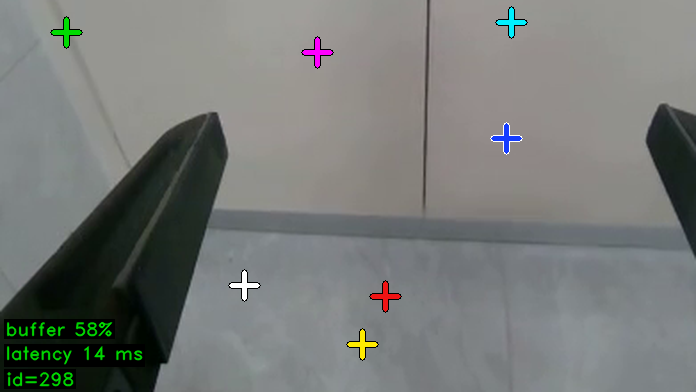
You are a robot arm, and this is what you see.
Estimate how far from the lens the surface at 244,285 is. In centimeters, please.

93

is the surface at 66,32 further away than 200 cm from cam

no

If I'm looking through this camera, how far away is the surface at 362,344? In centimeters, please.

86

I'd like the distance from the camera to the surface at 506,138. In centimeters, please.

70

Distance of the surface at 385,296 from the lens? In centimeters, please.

90

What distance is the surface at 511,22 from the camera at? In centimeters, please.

57

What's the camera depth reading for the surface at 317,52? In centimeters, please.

62

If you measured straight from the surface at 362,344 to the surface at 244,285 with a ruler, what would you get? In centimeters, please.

21

